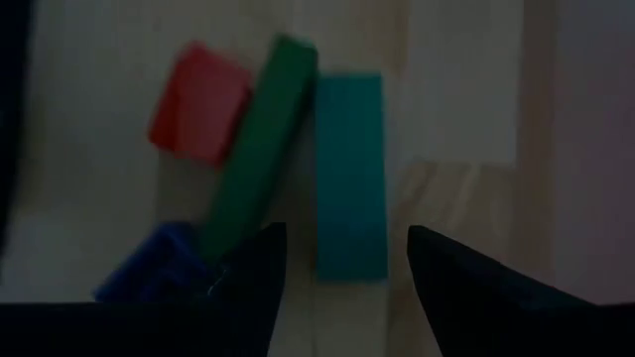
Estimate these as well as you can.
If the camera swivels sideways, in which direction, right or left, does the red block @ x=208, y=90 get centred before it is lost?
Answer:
left
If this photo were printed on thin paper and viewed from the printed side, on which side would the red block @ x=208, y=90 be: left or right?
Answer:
left
